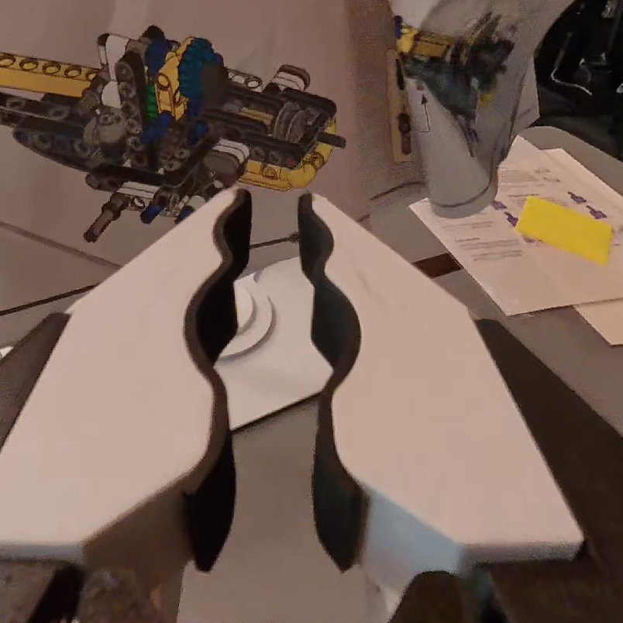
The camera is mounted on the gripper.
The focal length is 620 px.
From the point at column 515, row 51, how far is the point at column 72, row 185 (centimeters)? Approximately 15.7cm.
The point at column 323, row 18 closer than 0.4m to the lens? yes
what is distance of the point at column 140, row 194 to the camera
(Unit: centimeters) About 17.0cm from the camera.
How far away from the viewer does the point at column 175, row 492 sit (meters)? Depth: 0.071m.
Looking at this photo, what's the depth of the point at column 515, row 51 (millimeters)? Approximately 216mm.
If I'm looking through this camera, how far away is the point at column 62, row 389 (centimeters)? It's 8.2cm away.
